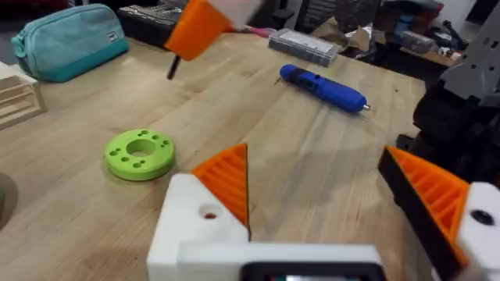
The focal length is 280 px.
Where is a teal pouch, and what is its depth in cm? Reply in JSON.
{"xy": [73, 39], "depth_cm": 52.4}
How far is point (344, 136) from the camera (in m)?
0.532
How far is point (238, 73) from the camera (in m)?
0.668
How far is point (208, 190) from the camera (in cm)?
17.0
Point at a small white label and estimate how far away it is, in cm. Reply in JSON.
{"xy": [292, 36], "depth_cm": 86.9}
